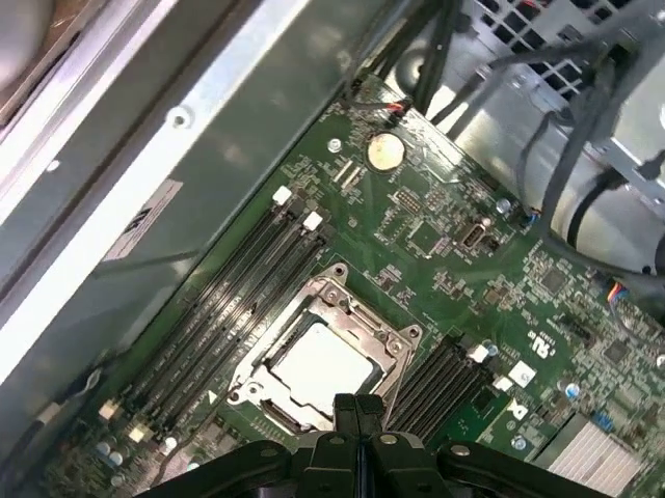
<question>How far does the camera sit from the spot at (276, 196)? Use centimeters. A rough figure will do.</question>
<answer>21 centimeters.</answer>
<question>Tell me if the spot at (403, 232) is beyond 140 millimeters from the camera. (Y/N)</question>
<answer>Y</answer>
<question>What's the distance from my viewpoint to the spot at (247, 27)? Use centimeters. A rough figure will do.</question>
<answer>The camera is 8 centimeters from the spot at (247, 27).</answer>
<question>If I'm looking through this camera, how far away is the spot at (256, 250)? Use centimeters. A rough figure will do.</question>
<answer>23 centimeters from the camera.</answer>
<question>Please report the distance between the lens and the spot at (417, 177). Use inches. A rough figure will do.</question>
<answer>It's roughly 9 inches from the lens.</answer>
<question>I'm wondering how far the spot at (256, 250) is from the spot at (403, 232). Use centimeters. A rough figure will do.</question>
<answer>It's about 8 centimeters.</answer>
